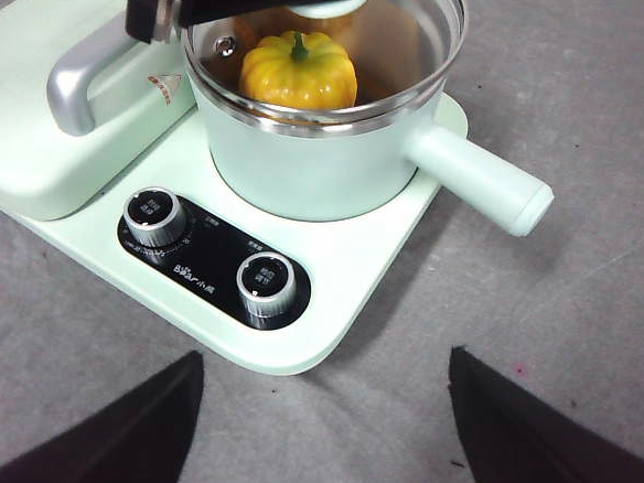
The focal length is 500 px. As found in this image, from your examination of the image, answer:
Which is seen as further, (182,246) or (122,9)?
(122,9)

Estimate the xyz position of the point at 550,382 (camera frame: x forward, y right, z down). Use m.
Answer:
(0.327, 0.150, 0.092)

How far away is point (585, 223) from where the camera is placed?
1.292 ft

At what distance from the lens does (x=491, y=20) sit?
0.529 m

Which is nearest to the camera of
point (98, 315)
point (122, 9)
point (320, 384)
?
point (320, 384)

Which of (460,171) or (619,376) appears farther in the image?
(619,376)

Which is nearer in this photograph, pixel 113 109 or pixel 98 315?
pixel 113 109

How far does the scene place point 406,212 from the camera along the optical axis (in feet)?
1.082

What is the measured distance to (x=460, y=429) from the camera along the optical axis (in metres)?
0.111

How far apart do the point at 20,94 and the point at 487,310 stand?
351mm

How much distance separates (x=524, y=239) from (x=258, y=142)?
0.751 ft

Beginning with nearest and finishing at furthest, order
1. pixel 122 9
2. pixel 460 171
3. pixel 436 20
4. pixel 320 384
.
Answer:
pixel 460 171 < pixel 436 20 < pixel 320 384 < pixel 122 9

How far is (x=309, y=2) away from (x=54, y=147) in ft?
0.584

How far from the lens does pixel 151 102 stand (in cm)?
33.8

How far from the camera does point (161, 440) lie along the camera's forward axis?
0.320ft

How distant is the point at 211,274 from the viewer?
301 millimetres

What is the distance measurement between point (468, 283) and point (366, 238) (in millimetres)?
97

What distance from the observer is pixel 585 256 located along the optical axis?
378mm

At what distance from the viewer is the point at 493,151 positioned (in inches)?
17.01

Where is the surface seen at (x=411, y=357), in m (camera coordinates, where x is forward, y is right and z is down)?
(0.334, 0.061, 0.079)

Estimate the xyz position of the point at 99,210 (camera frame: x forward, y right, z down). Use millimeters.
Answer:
(324, -144, -20)

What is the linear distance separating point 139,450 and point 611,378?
0.332 meters

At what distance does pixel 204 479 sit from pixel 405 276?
0.189 meters
